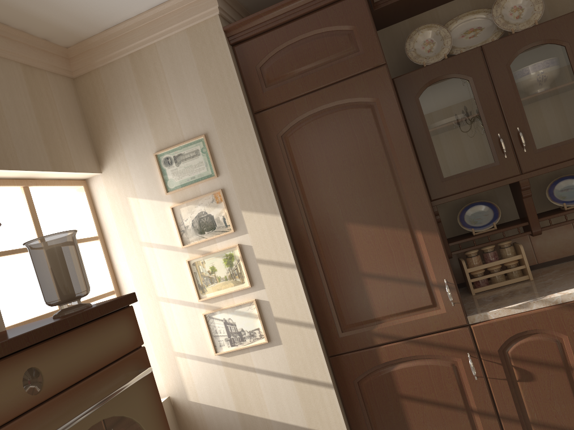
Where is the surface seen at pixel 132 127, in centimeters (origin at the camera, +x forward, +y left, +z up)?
(233, 72, 41)

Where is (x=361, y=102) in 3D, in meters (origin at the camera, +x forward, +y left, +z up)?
(2.09, -0.31, 0.47)

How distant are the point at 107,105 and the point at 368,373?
5.57ft

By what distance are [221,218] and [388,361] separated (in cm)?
95

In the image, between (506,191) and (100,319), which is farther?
(506,191)

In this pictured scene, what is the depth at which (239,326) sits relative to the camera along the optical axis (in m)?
2.24

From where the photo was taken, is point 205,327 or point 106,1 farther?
point 205,327

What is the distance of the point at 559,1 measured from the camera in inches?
94.7

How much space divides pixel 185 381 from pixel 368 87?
156 centimetres

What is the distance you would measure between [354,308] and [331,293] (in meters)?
0.12

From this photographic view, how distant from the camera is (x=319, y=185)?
216 cm

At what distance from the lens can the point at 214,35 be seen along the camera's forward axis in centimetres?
220

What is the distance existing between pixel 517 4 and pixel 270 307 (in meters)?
1.78

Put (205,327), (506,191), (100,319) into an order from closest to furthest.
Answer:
1. (100,319)
2. (205,327)
3. (506,191)

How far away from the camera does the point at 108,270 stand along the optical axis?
2374mm

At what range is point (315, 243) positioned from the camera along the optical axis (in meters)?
2.18

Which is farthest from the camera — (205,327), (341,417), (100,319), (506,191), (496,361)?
(506,191)

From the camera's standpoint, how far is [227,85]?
7.21 feet

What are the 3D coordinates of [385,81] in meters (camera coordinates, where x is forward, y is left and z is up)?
(2.06, -0.40, 0.55)

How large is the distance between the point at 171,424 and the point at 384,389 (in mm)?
988

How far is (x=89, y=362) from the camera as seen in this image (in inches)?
49.6

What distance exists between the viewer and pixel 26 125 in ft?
6.57

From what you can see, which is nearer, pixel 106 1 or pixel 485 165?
pixel 106 1
